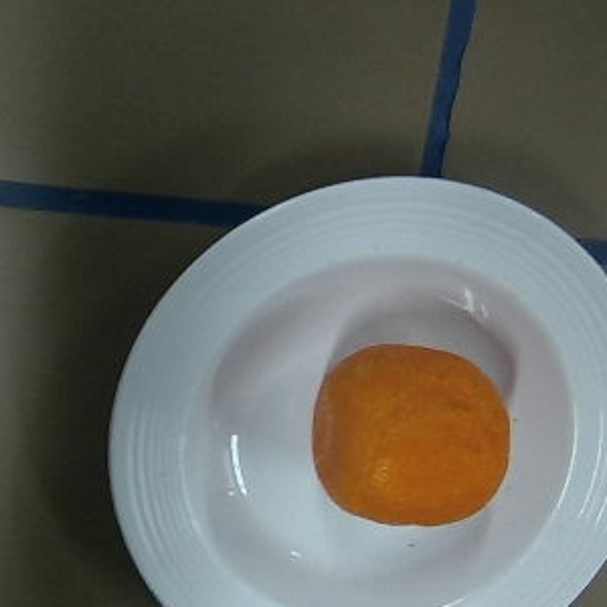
Input: How wide is the orange where the fingers would close on it in mm?
Output: 76mm
Input: Let me know the depth of the orange. (Unit: mm)
Output: 351mm
Input: I'm wondering how far the orange @ [411, 421] is from the round plate @ [326, 599]. (Unit: mm)
Output: 114mm
